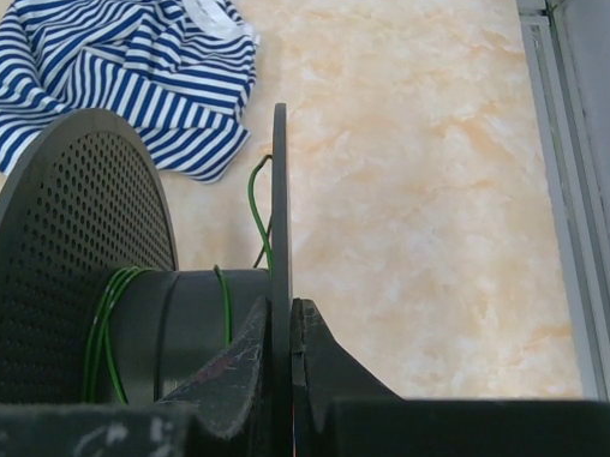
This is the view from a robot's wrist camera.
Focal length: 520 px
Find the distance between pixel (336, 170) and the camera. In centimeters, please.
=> about 43.0 centimeters
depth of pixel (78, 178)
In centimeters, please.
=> about 15.5 centimeters
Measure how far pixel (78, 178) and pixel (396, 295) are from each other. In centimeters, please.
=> about 29.5 centimeters
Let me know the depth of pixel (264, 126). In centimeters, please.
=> about 43.4 centimeters
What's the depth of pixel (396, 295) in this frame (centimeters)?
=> about 40.6 centimeters
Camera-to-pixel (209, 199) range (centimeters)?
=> about 41.4 centimeters
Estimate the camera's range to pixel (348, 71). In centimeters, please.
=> about 45.7 centimeters
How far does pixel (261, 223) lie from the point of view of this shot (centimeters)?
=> about 39.7 centimeters
